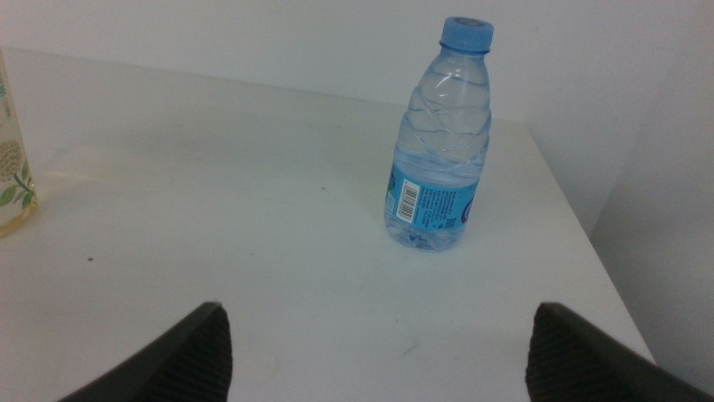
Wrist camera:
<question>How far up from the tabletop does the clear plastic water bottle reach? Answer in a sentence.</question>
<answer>As it sits, the clear plastic water bottle is 167 millimetres tall.</answer>
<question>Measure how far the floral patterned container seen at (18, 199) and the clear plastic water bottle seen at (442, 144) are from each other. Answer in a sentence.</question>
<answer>Measured in 3D, the distance from the floral patterned container seen at (18, 199) to the clear plastic water bottle seen at (442, 144) is 293 millimetres.</answer>
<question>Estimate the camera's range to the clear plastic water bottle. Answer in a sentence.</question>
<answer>The z-distance from the camera to the clear plastic water bottle is 343 millimetres.</answer>
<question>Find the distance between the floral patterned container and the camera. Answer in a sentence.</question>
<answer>The floral patterned container sits 348 millimetres from the camera.</answer>
